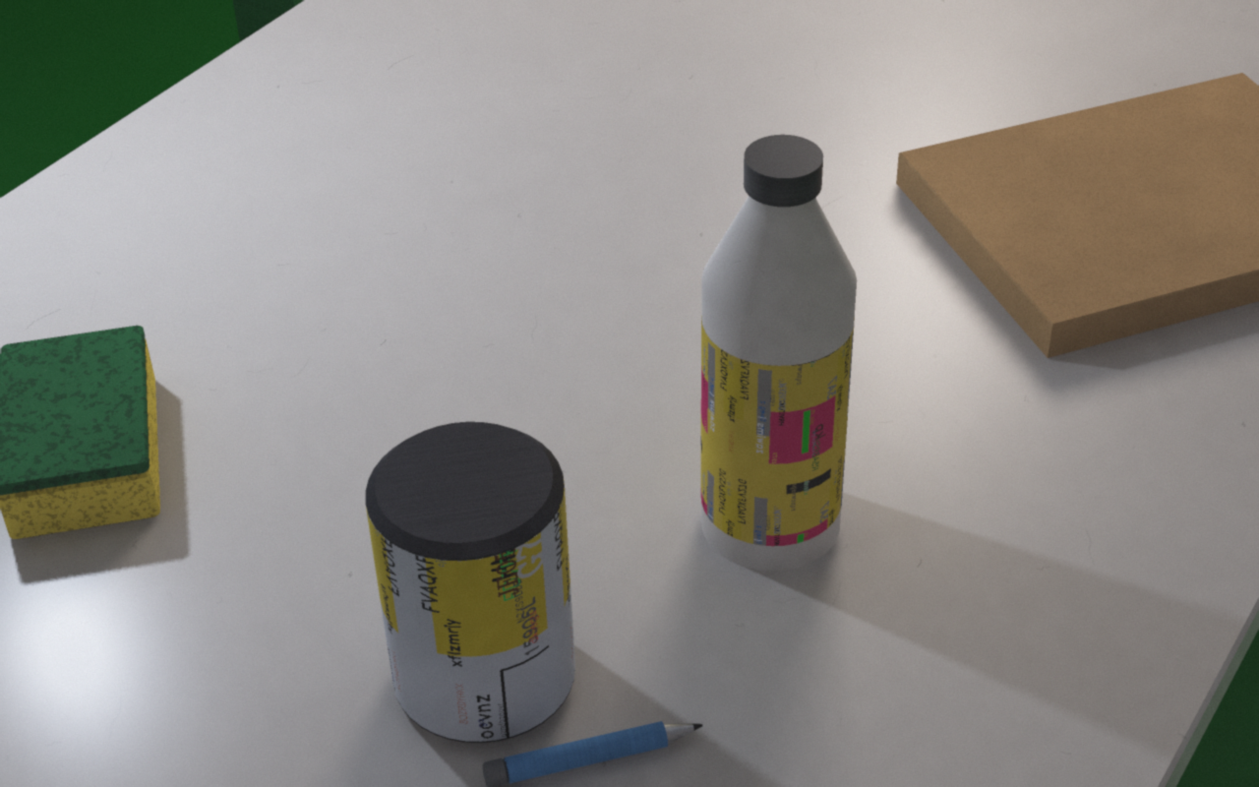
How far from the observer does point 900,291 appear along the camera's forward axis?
0.968 metres

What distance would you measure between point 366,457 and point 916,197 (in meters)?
0.337

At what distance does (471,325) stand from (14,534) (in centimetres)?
24.4

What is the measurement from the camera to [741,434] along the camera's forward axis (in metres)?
0.774

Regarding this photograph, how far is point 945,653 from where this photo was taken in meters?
0.781

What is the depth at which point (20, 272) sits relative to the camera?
99.6 cm

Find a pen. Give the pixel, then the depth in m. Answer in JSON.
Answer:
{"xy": [583, 753], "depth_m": 0.734}

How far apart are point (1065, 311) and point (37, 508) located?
1.592 feet

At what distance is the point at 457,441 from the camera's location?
0.722 metres

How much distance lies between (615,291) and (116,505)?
0.903ft

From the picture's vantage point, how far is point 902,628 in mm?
792

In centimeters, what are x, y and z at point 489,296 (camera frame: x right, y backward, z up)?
(-7.2, -97.2, 4.9)

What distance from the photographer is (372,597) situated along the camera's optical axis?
0.812 m

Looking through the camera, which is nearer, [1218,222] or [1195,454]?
[1195,454]

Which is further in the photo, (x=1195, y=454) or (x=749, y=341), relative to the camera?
(x=1195, y=454)

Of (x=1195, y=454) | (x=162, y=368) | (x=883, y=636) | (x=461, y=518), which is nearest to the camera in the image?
(x=461, y=518)

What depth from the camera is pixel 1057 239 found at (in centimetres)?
96.3

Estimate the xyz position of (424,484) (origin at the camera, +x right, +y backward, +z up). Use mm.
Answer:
(-76, -704, -34)

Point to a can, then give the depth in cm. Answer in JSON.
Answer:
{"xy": [473, 579], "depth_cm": 68.7}
